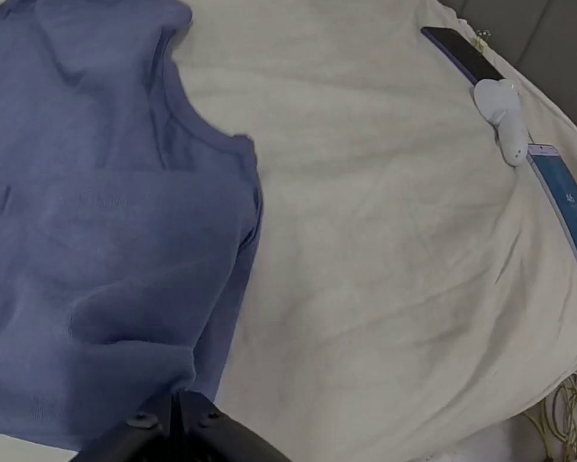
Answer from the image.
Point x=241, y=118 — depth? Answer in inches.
Somewhere near 9.5 inches.
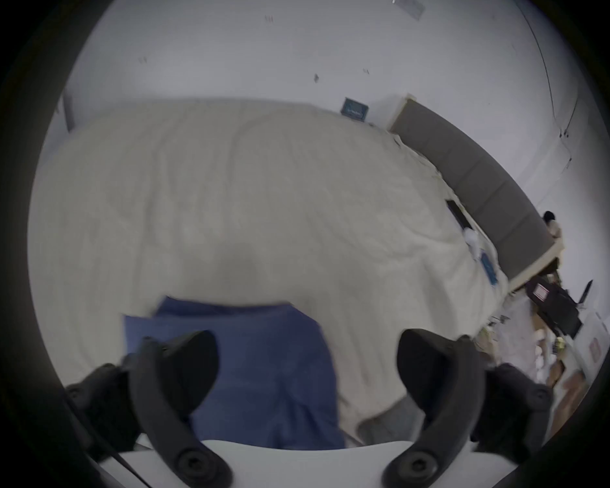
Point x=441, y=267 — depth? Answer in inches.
Somewhere near 14.9 inches.
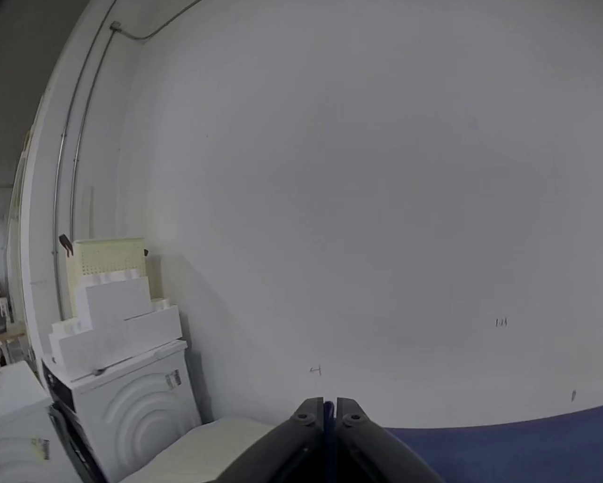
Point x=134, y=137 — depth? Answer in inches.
Somewhere near 60.6 inches.
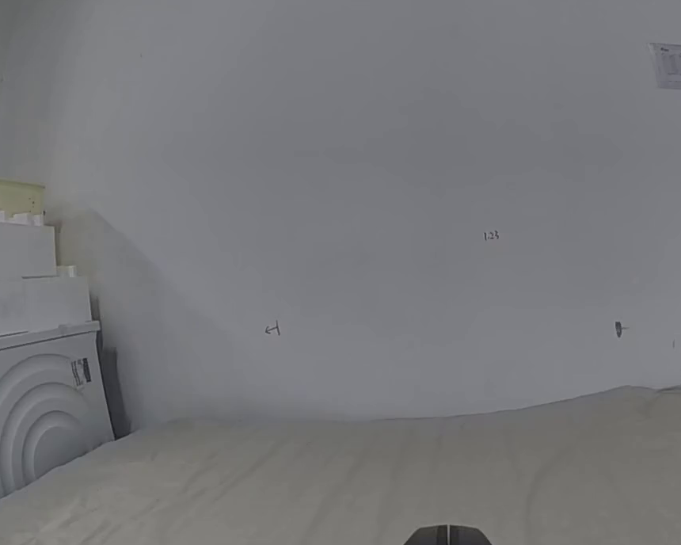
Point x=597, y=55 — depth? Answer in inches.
Somewhere near 42.6 inches.
